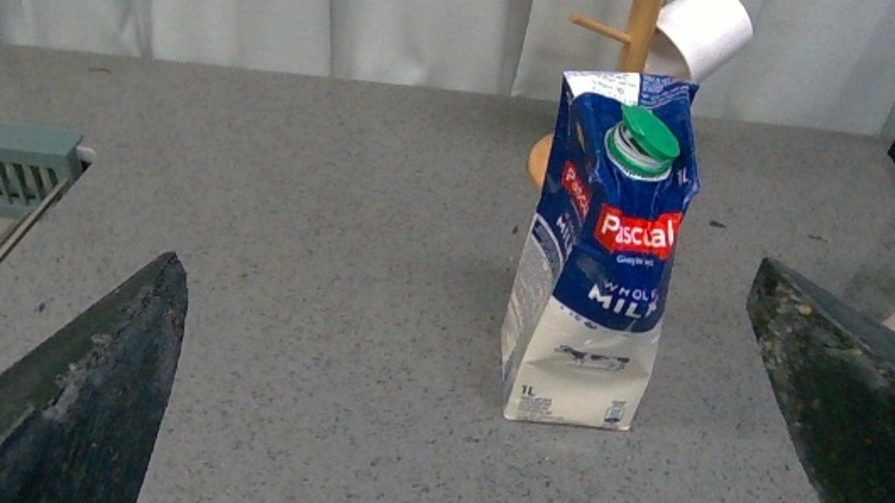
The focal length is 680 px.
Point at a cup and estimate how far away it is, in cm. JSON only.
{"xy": [702, 27], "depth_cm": 51.4}
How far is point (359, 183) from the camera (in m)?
0.584
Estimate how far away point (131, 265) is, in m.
0.486
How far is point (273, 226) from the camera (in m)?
0.530
